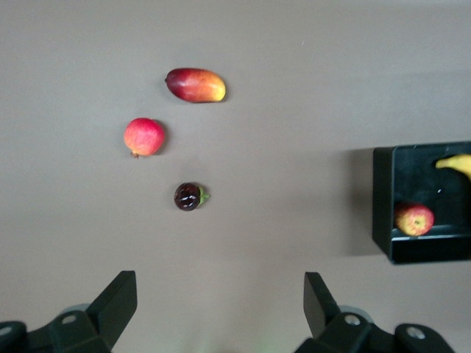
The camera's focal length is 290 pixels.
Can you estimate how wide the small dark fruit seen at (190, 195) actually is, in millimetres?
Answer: 66
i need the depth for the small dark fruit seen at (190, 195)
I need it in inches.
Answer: 23.9
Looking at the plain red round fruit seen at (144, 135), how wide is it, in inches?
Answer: 3.2
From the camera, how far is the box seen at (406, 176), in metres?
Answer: 0.637
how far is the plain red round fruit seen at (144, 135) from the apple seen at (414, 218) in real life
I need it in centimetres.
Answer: 57.9
